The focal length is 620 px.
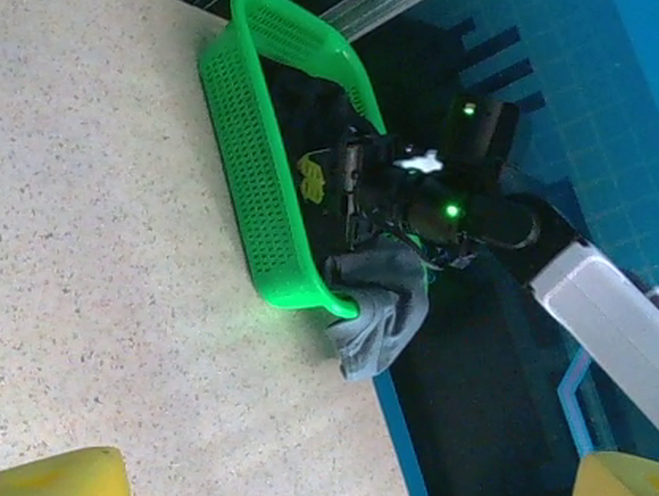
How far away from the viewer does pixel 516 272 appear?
475 millimetres

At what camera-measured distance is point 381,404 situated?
0.79m

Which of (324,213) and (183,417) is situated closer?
(183,417)

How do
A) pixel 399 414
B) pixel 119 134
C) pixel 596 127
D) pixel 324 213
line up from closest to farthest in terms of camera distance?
pixel 119 134 < pixel 324 213 < pixel 596 127 < pixel 399 414

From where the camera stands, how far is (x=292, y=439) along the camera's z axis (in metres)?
0.61

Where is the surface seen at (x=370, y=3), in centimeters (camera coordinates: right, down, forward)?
(5.5, -32.1, 81.4)

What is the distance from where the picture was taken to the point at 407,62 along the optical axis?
2.689ft

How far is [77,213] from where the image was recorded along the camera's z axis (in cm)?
49.7

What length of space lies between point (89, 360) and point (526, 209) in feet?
1.14

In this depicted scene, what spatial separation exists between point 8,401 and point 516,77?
632 millimetres

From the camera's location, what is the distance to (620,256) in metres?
0.68

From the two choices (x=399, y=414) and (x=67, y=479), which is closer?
(x=67, y=479)

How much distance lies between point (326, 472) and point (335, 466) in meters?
0.02

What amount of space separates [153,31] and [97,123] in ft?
0.53

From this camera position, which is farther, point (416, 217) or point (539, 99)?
point (539, 99)

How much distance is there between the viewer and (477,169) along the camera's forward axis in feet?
1.73

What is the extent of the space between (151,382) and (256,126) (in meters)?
0.27

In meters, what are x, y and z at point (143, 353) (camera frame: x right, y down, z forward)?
(-0.150, 0.086, 0.503)

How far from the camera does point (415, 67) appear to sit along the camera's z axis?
0.81 metres

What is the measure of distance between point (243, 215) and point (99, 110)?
173mm

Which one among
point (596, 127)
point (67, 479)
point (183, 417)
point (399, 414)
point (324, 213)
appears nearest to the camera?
point (67, 479)

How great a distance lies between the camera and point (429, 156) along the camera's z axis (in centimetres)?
56.6

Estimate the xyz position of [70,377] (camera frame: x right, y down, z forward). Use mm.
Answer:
(-185, 93, 443)
